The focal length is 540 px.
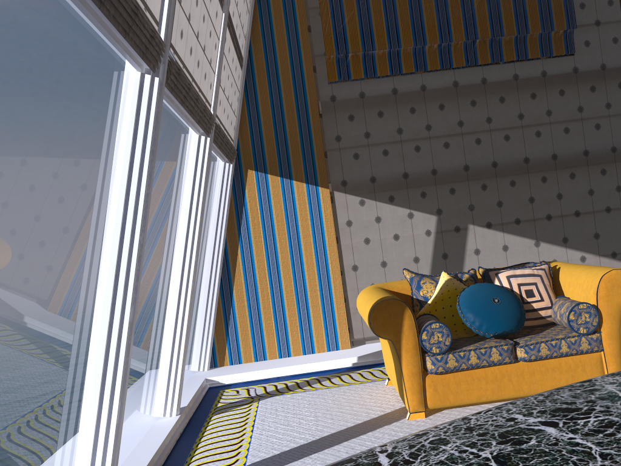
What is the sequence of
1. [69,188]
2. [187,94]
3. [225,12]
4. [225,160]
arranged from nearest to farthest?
[187,94], [225,12], [225,160], [69,188]

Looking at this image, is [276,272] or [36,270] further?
[36,270]

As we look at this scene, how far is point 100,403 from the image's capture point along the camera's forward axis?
2545mm

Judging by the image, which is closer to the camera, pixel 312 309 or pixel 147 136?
pixel 147 136

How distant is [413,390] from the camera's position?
3.55 meters

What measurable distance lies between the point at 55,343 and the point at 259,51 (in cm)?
1997

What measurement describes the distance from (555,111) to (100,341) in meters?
5.16

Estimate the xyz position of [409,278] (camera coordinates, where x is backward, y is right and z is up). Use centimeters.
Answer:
(-418, 68, -31)

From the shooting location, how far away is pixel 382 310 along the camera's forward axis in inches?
140

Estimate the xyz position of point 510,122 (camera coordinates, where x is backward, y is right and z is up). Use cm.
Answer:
(-576, 202, 124)

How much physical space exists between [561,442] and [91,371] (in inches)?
273

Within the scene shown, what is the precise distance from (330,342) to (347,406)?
1.63m

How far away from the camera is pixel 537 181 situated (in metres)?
5.78

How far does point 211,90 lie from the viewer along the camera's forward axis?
4011mm

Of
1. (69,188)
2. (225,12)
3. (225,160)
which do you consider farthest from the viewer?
(69,188)

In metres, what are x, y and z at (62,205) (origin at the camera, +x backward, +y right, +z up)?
(-22.46, -10.83, 1.39)

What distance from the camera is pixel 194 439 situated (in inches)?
149

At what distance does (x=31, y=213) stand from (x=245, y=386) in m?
20.2

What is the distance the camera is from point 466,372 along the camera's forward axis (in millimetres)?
3591

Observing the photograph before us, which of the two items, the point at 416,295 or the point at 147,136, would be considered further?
the point at 416,295

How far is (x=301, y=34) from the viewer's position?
5.63 meters

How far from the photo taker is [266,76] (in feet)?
18.4

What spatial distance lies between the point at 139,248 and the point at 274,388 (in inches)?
102
